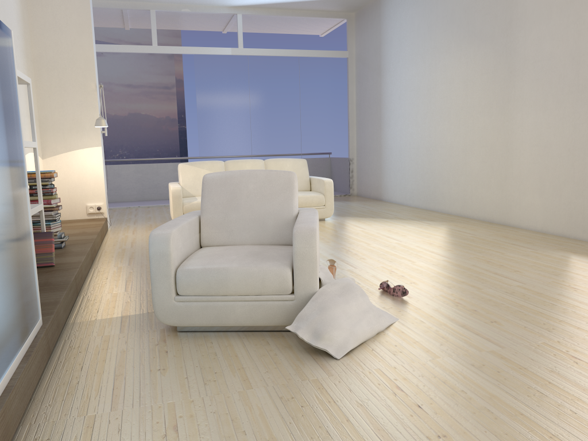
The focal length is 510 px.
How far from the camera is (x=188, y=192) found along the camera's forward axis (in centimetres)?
694

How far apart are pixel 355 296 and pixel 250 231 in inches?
33.7

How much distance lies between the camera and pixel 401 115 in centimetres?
842

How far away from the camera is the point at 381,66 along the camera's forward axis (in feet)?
29.5

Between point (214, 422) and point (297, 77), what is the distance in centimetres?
871

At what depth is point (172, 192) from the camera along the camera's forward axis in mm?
6351

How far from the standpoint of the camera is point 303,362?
93.5 inches

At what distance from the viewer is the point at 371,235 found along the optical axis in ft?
18.7

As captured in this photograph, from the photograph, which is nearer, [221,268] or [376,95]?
[221,268]

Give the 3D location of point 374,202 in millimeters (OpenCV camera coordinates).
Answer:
(1442, -323, 9100)

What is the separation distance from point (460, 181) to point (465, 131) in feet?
2.20

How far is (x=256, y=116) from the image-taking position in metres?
9.71

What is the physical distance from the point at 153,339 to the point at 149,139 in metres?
13.3

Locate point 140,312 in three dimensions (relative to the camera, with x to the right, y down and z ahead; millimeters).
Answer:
(-962, 576, 3202)

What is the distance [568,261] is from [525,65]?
254cm

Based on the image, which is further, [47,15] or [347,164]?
[347,164]

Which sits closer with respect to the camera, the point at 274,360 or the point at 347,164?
the point at 274,360

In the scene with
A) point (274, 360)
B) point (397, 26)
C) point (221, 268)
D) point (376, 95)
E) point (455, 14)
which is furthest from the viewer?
point (376, 95)

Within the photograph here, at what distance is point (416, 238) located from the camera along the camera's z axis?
549 centimetres

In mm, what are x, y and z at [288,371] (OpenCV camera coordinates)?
(-24, 678, 2282)

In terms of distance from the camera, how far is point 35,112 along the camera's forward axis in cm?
619

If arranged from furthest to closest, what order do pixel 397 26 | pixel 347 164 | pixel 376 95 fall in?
pixel 347 164 → pixel 376 95 → pixel 397 26

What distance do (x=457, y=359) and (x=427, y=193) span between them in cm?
570
